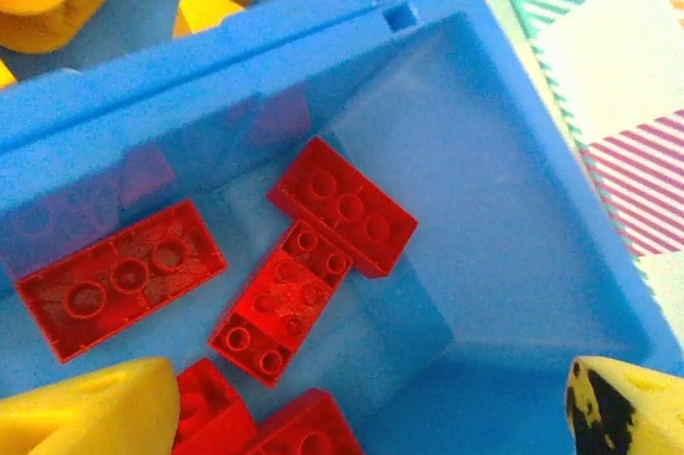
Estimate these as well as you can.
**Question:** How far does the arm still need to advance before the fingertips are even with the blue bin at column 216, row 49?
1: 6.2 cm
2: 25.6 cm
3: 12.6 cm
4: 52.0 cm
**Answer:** 1

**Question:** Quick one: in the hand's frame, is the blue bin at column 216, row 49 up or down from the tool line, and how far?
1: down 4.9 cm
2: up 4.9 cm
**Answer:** 2

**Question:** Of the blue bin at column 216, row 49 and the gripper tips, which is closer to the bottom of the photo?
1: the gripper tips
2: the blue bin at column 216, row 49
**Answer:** 1

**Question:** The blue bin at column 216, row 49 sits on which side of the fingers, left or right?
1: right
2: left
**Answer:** 2

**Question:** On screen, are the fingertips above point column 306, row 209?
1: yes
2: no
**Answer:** 2

